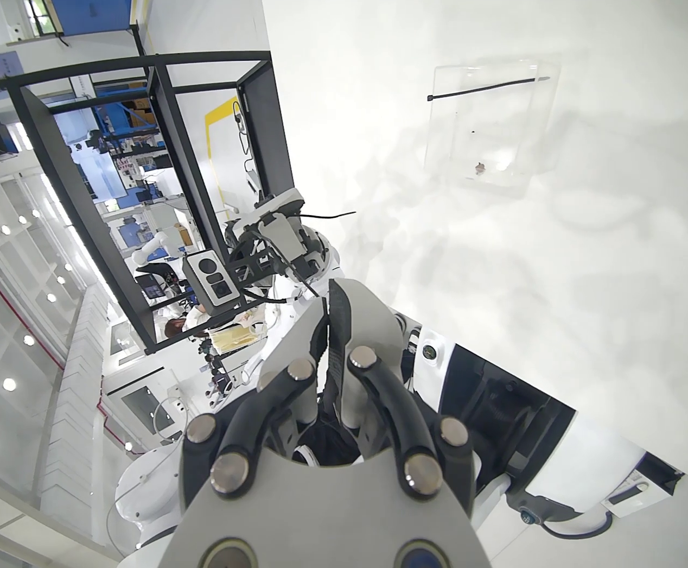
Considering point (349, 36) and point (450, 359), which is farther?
point (450, 359)

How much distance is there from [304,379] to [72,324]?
6.071m

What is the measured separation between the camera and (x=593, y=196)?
0.211m

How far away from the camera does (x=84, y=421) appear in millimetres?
3335

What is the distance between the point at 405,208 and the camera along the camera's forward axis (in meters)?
0.378

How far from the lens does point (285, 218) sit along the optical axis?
30.0 cm

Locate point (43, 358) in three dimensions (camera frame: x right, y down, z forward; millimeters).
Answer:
(-4414, 1102, 3431)

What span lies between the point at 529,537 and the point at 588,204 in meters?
1.588

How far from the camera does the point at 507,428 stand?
0.728 metres

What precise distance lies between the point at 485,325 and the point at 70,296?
6.337m

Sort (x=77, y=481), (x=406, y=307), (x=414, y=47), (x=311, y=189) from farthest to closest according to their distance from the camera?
(x=77, y=481) → (x=311, y=189) → (x=406, y=307) → (x=414, y=47)

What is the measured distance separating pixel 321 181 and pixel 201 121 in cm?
316.8

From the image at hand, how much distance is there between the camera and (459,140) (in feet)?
0.919

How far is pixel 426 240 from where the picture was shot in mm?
372

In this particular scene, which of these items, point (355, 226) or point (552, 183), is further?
point (355, 226)

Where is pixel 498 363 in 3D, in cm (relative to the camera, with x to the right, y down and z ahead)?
(21.1, 11.3, 36.0)

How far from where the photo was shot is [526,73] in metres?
0.211

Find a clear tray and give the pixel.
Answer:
[533,121]
